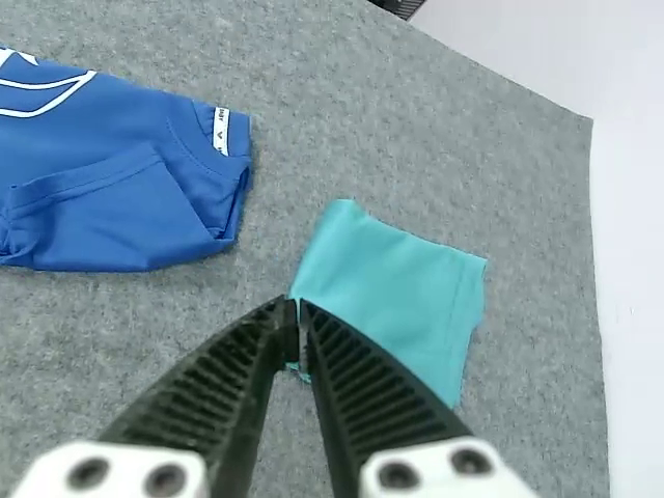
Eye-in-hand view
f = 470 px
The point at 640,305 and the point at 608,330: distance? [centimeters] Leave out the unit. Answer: 4.4
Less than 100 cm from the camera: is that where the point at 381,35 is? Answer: Yes.
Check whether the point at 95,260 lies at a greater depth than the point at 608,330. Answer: No.
